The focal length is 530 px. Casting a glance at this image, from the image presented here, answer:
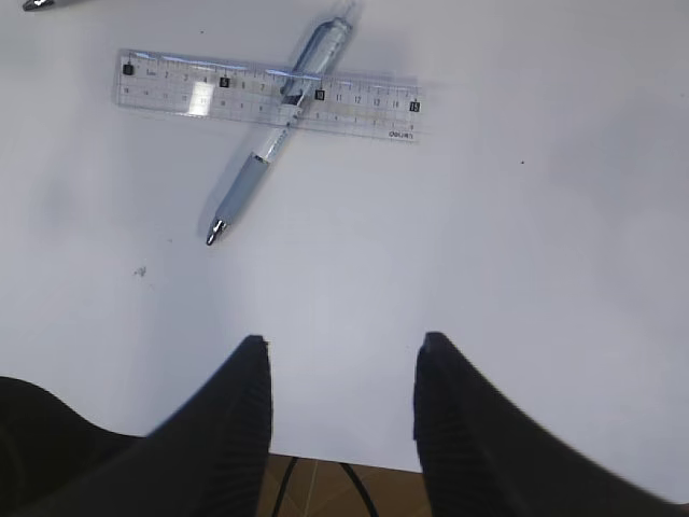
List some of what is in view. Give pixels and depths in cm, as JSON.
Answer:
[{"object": "ruler", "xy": [366, 108], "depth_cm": 28.5}, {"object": "pen", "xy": [278, 131], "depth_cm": 28.0}]

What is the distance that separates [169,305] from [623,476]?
0.306m

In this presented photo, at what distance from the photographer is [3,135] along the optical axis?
0.274 metres

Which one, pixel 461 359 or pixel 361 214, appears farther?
pixel 361 214

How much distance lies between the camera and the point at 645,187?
0.314m

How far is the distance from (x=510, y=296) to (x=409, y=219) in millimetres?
78

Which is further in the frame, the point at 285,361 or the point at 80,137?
the point at 285,361

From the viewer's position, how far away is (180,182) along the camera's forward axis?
0.287m

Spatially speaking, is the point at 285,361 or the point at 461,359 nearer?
the point at 461,359

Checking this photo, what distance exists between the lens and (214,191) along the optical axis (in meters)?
0.289

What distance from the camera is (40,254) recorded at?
286 millimetres

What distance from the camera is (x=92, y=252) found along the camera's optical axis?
288 millimetres

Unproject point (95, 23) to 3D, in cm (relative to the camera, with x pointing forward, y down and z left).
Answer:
(27.0, -10.9, 12.7)

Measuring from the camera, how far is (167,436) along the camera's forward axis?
78mm

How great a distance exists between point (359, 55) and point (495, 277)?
0.149 m

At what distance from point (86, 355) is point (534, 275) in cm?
26.2

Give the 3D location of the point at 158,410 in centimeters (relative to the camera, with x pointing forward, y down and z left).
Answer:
(30.7, 10.0, 10.8)

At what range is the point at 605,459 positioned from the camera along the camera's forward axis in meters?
0.341
